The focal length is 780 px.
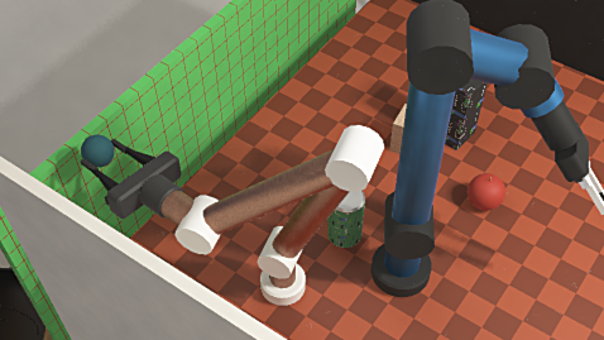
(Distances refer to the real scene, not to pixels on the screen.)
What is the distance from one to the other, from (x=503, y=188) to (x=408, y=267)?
27.4 cm

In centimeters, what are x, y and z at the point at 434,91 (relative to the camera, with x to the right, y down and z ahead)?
(17.2, -10.2, 102.4)

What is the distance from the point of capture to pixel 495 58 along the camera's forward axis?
105.5 cm

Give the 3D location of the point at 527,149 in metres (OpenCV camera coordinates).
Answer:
(0.474, -0.042, 1.644)

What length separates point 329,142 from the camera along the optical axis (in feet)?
5.449

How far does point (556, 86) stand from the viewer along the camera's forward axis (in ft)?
3.760

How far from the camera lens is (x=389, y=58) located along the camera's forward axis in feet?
5.985

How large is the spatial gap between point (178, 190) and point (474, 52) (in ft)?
1.655

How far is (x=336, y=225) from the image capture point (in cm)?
143.5

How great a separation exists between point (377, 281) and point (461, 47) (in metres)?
0.572

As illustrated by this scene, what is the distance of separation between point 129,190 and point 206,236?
0.158 meters

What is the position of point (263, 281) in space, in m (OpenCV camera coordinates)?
(-0.070, 0.202, 1.400)

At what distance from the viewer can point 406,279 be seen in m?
1.400

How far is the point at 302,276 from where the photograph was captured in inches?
55.36

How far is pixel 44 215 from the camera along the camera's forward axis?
3.510ft

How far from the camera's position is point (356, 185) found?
106.7cm

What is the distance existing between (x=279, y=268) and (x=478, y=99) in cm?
55.9
